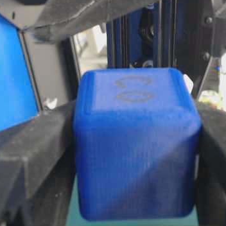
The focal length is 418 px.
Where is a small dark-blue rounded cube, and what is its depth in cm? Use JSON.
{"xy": [137, 150], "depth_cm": 11.4}
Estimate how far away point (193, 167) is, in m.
0.119
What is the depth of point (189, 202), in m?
0.122
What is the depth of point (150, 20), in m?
0.245
